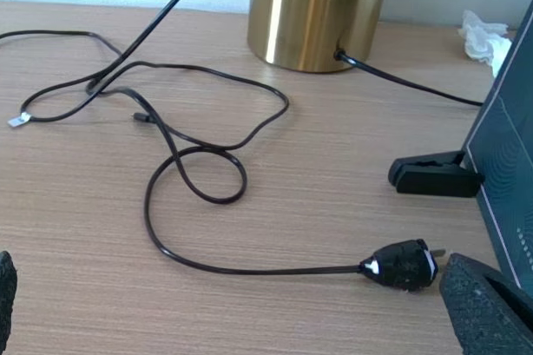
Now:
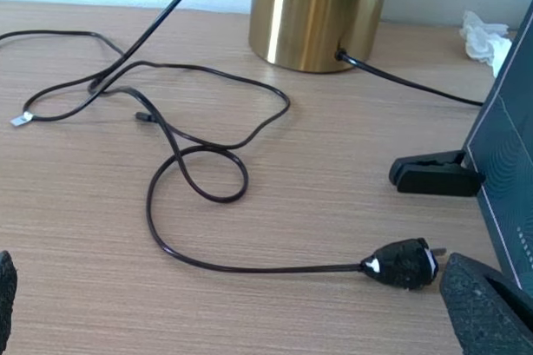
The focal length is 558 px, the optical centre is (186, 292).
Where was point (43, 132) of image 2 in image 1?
[41, 133]
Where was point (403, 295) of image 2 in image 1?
[402, 297]
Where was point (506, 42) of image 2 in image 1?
[506, 41]
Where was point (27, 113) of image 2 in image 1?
[24, 113]
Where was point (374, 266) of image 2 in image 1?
[373, 267]
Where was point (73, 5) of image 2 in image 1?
[71, 5]
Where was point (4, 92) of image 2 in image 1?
[2, 92]
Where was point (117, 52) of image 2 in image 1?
[115, 52]
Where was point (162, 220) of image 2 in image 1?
[160, 222]
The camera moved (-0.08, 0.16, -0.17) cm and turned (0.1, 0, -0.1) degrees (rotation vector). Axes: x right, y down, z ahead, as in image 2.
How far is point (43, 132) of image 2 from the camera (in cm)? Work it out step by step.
Same point in image 1: (41, 133)
Lens distortion: small
Corrected for the turn = (41, 133) rotated by (-0.1, 0, 0.1) degrees = (41, 134)
Shift in x = 41 − 43 = -2 px, too small to triangulate
Estimated depth ≈ 43.9 cm
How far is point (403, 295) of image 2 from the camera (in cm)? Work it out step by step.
Same point in image 1: (402, 297)
Lens distortion: small
Corrected for the turn = (402, 297) rotated by (-0.1, 0, 0.1) degrees = (402, 298)
Shift in y = 298 − 295 = 3 px, too small to triangulate
Estimated depth ≈ 33.8 cm
